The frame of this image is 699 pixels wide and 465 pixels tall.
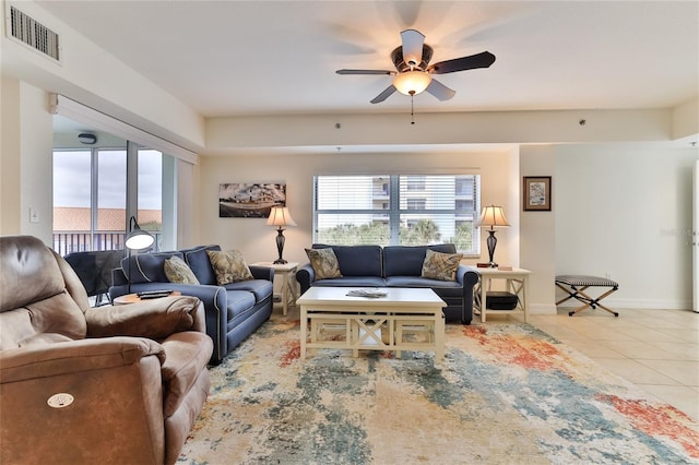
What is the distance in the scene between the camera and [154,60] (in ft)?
8.96

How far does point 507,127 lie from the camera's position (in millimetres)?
3945

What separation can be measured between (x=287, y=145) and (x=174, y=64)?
1586 millimetres

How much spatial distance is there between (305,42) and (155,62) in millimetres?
1402

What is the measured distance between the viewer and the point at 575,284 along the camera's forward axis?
12.9 feet

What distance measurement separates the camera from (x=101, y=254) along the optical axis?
3045mm

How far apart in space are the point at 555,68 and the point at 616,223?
275cm

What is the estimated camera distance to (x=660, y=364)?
8.32 ft

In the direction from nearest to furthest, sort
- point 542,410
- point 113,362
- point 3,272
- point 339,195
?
point 113,362 → point 3,272 → point 542,410 → point 339,195

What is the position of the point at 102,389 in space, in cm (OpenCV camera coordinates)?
(-85, 54, 109)

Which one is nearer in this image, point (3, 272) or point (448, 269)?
point (3, 272)

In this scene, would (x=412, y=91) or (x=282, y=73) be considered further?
(x=282, y=73)

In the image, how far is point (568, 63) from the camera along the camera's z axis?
9.06 ft

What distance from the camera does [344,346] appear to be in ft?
8.23

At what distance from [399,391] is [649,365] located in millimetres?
2116

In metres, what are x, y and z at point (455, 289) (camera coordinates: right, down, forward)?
(1.19, 0.64, 3.52)

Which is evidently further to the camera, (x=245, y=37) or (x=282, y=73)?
(x=282, y=73)

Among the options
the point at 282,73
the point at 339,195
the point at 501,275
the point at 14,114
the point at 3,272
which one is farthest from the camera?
the point at 339,195

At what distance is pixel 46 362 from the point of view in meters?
1.04

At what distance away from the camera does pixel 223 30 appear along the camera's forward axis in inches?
90.4

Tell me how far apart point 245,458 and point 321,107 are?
11.5ft

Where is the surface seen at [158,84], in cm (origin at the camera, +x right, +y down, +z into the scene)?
(-193, -150, 320)

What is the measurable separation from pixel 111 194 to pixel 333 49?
2863 millimetres
